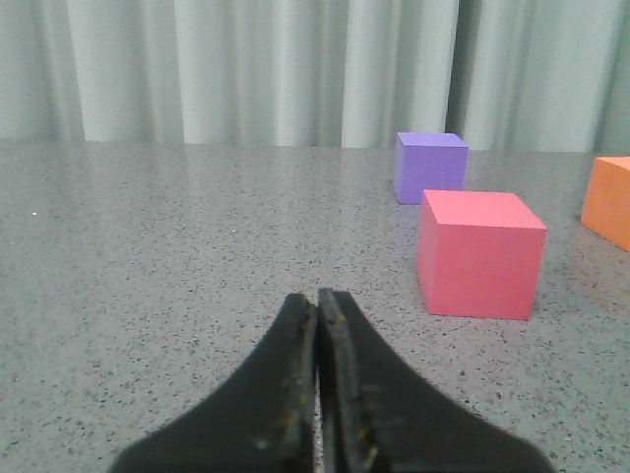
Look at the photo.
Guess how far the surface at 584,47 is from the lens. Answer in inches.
25.5 in

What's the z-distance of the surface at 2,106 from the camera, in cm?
68.3 cm

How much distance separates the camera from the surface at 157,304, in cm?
29.8 cm

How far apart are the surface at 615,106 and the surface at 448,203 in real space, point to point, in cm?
55.0 cm

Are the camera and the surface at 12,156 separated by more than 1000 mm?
no

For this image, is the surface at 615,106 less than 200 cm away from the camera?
yes

